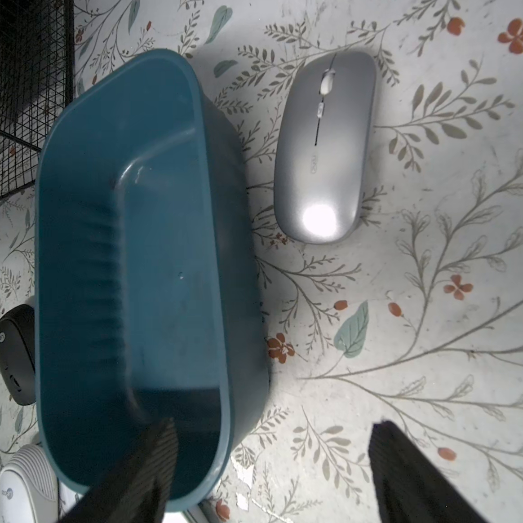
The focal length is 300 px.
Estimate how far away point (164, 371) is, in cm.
24.4
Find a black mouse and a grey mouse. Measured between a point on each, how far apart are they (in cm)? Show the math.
Black mouse: at (14, 328), depth ≈ 30.9 cm
Grey mouse: at (325, 128), depth ≈ 17.8 cm
Offset across the image ≈ 32.6 cm
Depth offset = 30.9 − 17.8 = 13.1 cm
Distance = √(offset across the image² + depth offset²) = √(32.6² + 13.1²) = 35.1 cm
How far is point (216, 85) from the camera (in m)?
0.247
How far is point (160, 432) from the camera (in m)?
0.087
